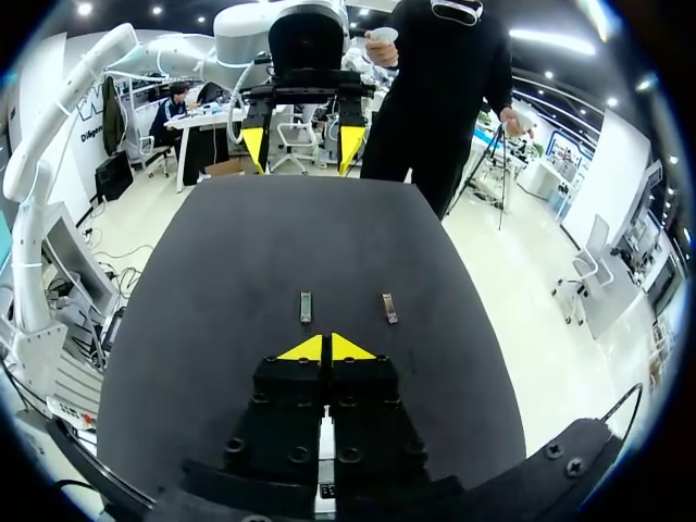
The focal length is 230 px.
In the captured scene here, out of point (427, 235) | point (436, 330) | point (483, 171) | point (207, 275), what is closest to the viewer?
point (436, 330)

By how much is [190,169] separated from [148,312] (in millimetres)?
2194

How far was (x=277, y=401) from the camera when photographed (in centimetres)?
7.2

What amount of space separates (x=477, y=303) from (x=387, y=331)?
0.194 metres

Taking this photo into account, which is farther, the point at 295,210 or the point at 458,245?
the point at 458,245

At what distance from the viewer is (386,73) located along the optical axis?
69.22 inches

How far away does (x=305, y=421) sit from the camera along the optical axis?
63 mm

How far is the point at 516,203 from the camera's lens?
259.5 cm

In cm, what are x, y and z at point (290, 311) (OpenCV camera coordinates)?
(-6.7, 8.7, 33.7)

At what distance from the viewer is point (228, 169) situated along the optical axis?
1.913 meters

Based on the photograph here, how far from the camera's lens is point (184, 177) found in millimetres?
1951

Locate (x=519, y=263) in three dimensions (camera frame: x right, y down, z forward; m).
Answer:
(1.747, 0.092, 1.671)

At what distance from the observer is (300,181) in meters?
0.607

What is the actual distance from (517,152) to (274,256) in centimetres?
303.4

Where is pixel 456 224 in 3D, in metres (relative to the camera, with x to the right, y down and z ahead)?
(1.146, -0.280, 1.959)

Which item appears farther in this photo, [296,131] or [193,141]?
[296,131]

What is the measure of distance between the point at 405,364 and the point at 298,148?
2.506 meters

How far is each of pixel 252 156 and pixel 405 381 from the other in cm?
31.7

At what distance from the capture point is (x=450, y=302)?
365mm

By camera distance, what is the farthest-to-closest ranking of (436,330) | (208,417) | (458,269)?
1. (458,269)
2. (436,330)
3. (208,417)

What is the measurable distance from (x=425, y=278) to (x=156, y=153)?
3.857 m

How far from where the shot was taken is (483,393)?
0.246 metres

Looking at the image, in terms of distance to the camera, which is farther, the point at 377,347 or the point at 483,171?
the point at 483,171
